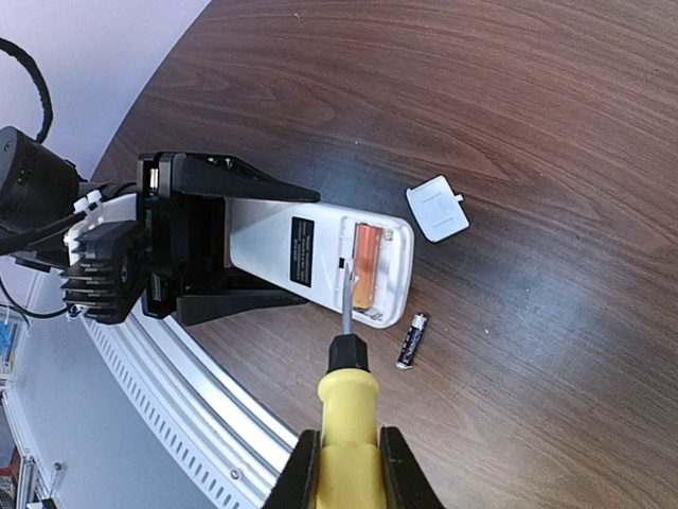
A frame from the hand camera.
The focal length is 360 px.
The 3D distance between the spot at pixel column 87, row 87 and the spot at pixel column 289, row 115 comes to 43.7 centimetres.
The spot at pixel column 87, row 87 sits 48.0 centimetres from the camera.
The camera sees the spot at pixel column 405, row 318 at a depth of 26.9 centimetres.
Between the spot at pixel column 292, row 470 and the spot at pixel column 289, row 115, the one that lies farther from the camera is the spot at pixel column 289, row 115.
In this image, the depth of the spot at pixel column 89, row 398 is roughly 39.5 centimetres.
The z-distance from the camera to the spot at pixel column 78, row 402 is 40.3 centimetres.
